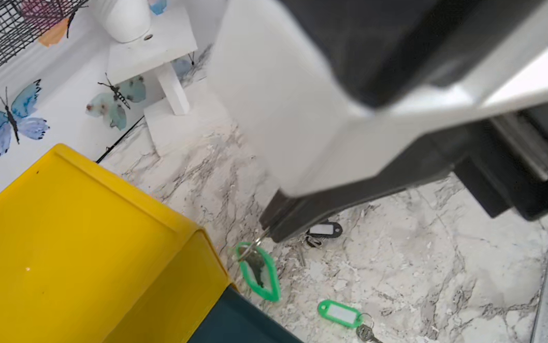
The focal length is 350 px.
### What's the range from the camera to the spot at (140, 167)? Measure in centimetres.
Around 62.0cm

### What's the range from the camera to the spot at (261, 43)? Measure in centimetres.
Around 5.7cm

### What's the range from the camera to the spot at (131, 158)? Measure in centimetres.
Around 64.3cm

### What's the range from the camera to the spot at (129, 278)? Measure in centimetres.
Around 20.8cm

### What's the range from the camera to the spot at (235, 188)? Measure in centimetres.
Around 54.3cm

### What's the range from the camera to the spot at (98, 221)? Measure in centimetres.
Around 24.4cm

